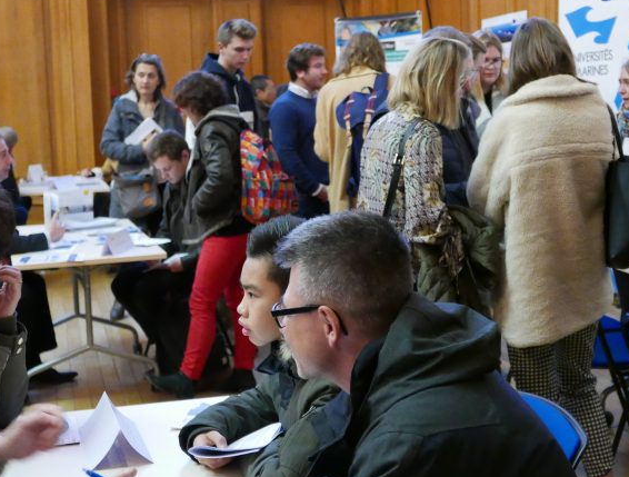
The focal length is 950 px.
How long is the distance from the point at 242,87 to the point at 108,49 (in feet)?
13.0

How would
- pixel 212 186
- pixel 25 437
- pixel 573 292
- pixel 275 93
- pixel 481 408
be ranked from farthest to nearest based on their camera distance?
pixel 275 93 > pixel 212 186 > pixel 573 292 > pixel 25 437 > pixel 481 408

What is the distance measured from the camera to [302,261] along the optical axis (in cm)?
164

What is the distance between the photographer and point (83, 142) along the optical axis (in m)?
9.04

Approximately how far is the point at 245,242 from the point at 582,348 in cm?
193

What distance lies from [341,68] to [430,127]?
1583 mm

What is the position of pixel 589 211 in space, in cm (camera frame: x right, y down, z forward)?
(92, -9, 316)

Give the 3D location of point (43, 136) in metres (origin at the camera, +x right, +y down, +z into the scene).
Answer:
(-2.57, -0.97, 9.11)

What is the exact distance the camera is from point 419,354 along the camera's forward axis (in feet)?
4.73

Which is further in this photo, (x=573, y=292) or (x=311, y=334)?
(x=573, y=292)

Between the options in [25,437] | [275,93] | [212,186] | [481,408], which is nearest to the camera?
[481,408]

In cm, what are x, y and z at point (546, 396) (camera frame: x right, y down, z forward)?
(78, 53, 319)

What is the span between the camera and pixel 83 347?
5.19m

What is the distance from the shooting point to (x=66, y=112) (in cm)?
905

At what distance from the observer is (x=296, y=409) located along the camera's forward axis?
2.09 metres

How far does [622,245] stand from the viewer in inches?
121

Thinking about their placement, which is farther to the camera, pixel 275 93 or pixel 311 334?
pixel 275 93

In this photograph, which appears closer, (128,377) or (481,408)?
(481,408)

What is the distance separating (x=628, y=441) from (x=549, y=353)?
110 centimetres

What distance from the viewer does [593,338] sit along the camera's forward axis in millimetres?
3272

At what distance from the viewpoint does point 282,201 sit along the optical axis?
456 centimetres

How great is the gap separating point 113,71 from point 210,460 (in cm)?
785

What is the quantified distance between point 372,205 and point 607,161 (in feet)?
2.71
